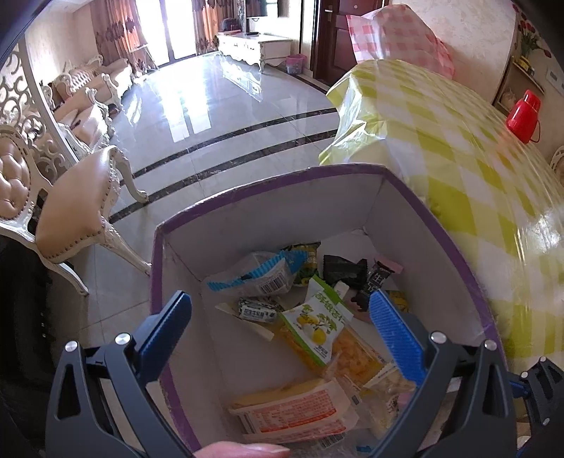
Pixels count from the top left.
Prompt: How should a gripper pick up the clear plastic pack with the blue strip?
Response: Gently, without squeezing hard

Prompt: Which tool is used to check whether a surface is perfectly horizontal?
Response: A spirit level

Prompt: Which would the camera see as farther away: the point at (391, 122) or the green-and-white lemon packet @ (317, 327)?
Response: The point at (391, 122), by depth.

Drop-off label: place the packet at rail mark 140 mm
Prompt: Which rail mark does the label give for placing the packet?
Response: 140 mm

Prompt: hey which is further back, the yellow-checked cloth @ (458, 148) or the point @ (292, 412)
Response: My answer is the yellow-checked cloth.

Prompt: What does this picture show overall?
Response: A black gripper reaches over an open bin of packaged items beside a cloth-covered table in a furnished room with a shiny floor.

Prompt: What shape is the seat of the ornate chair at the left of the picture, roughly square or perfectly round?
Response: Roughly square

